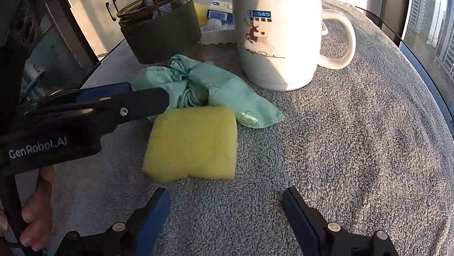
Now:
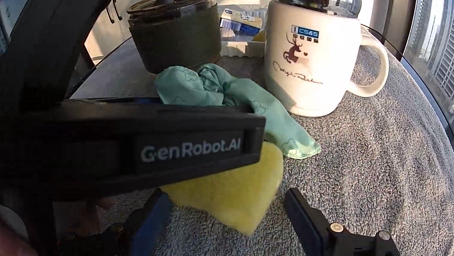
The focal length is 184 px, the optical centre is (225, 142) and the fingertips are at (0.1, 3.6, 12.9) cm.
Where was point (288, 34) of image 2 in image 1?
[246, 18]
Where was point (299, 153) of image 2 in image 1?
[260, 123]
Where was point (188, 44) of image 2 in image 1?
[169, 38]
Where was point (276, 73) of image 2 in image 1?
[244, 53]
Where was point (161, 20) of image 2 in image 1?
[142, 21]
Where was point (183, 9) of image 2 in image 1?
[161, 9]
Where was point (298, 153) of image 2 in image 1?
[259, 123]
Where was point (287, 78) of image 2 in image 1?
[253, 57]
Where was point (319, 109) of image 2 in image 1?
[290, 84]
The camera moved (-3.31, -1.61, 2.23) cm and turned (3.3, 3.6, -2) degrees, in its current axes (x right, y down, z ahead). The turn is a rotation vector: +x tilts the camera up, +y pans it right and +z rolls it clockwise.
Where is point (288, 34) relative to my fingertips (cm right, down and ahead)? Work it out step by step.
In image 1: (246, 18)
Lens distortion: too large to triangulate
Estimated depth ≈ 11.3 cm
Right of the camera ≈ 4.6 cm
Down from the camera ≈ -7.9 cm
Offset = (right, down, depth) − fingertips = (4.6, -7.9, 11.3) − (0.1, 3.6, 12.9) = (4.5, -11.5, -1.6) cm
Between the fingers? no
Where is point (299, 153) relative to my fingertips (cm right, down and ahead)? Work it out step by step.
In image 1: (260, 123)
Lens distortion: small
With the camera's turn undone = (260, 123) rotated by (-3.3, -3.6, 2) degrees = (248, 135)
Parallax in x = 248 − 299 = -51 px
Pixels from centre = 248 − 225 = 23 px
Depth = (focal length × move right − pixels from centre × move ahead) / parallax = (184 × (-3.31) − 23 × 2.23) / (-51) = (-609.04 − 51.29) / (-51) = -660.33 / (-51) = 12.9 cm
Right of the camera ≈ 5.5 cm
Down from the camera ≈ 0.9 cm
Offset = (right, down, depth) − fingertips = (5.5, 0.9, 12.9) − (0.1, 3.6, 12.9) = (5.4, -2.7, 0.0) cm
Between the fingers? no
